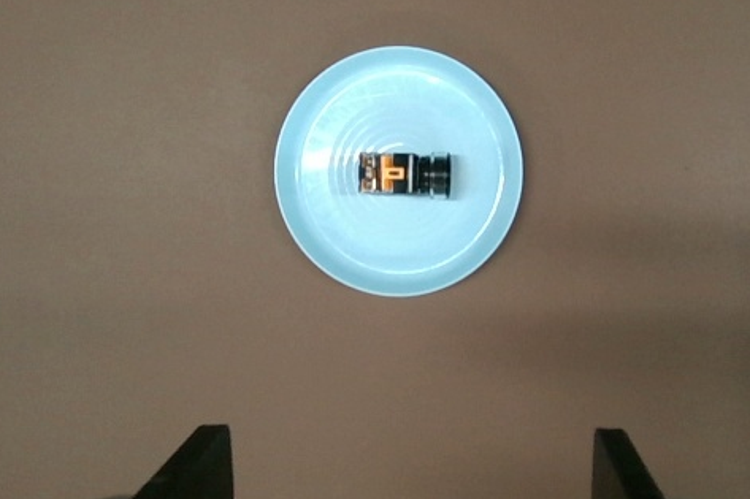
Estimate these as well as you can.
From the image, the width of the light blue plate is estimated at 18.6 centimeters.
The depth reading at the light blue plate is 46.7 centimeters.
